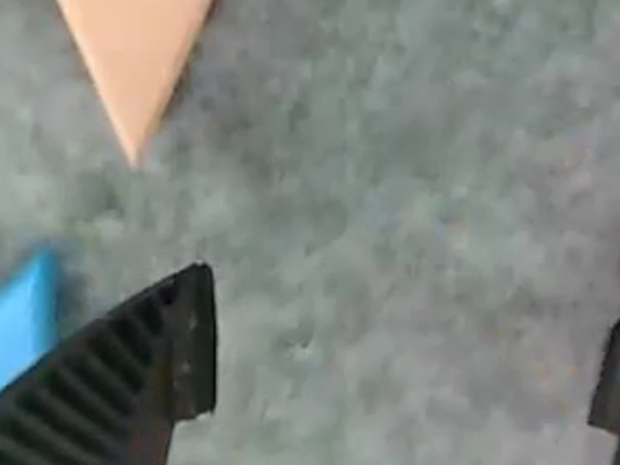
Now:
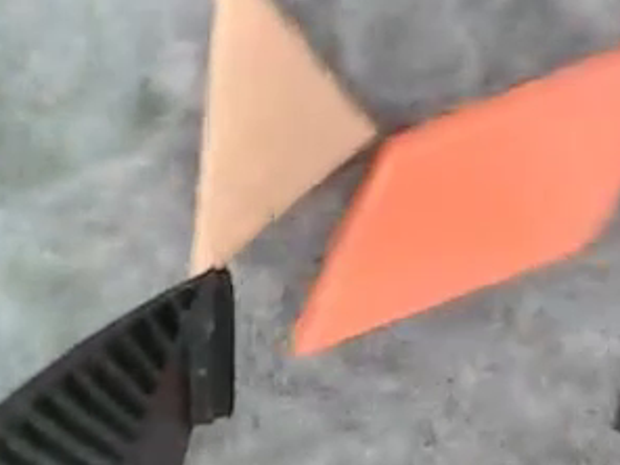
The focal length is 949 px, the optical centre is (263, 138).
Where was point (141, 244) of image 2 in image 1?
[6, 97]
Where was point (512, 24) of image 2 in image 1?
out of view
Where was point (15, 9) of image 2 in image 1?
out of view
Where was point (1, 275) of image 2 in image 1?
out of view
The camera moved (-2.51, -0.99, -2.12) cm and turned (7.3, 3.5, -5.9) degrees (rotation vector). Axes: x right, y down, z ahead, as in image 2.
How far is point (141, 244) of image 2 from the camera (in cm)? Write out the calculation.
Same point in image 1: (6, 97)
Lens distortion: small
Without the rotation = (6, 97) rotated by (-7.3, -3.5, 5.9) degrees = (-58, 189)
Parallax in x = -58 − 141 = -199 px
Pixels from centre = -58 − 263 = -321 px
Depth = (focal length × move right − pixels from centre × move ahead) / parallax = (949 × (-2.51) − (-321) × (-2.12)) / (-199) = (-2381.99 − 680.52) / (-199) = -3062.51 / (-199) = 15.4 cm
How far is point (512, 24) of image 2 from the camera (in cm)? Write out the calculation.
Same point in image 1: out of view, so can't triangulate
Depth ≈ 14.3 cm
